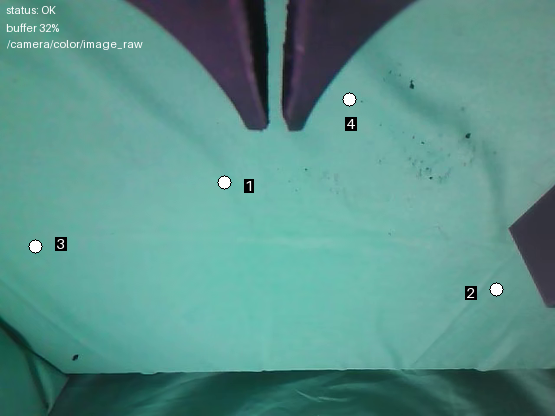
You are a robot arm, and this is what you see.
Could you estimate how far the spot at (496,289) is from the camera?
0.495 m
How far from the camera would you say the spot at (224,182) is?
0.332 m
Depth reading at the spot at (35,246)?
0.386 m
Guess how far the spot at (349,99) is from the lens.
0.276 m
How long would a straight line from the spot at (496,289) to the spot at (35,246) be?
0.487 m
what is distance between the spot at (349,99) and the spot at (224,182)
0.115 m
